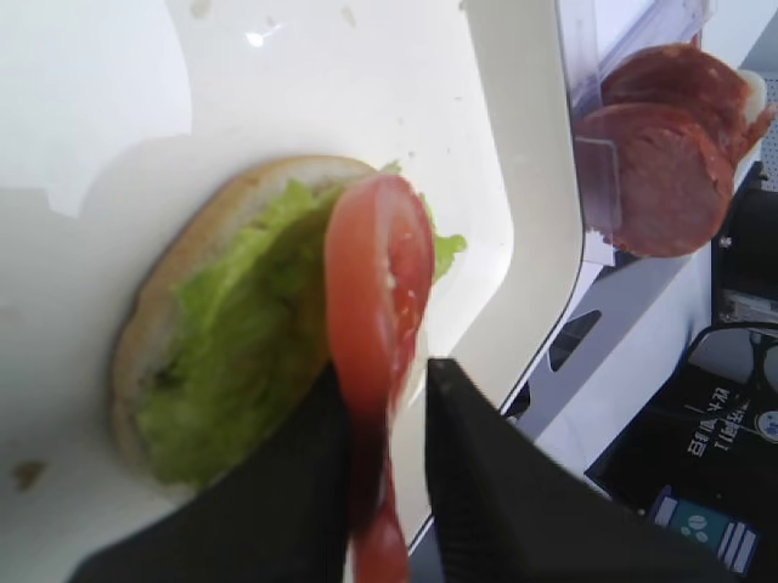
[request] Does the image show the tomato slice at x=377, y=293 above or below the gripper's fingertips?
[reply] above
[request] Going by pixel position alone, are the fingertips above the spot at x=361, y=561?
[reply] yes
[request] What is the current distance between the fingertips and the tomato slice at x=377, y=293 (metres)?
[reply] 0.036 metres
